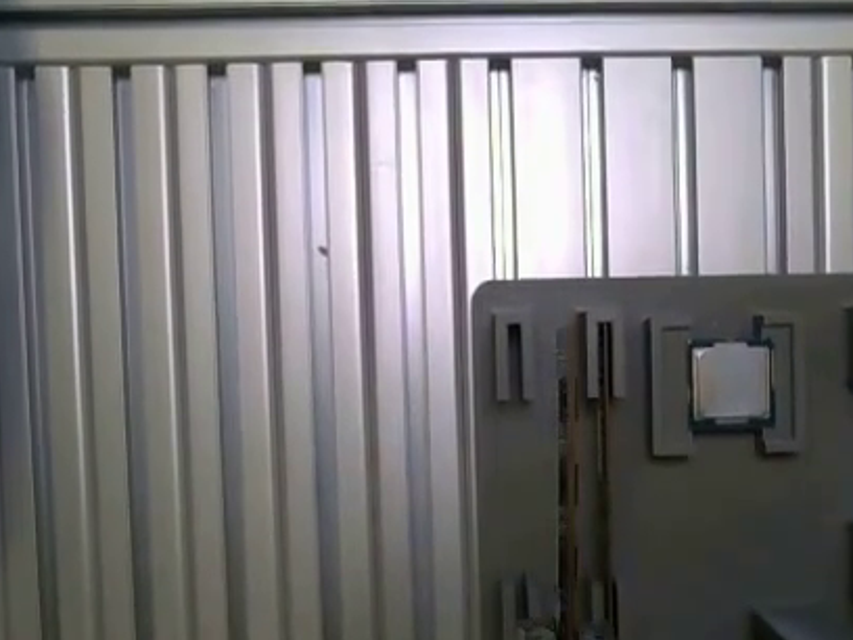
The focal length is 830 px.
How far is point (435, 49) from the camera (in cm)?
34.7
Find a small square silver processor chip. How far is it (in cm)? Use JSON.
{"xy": [728, 371], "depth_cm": 33.7}
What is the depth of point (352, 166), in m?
0.348
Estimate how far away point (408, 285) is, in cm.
35.0
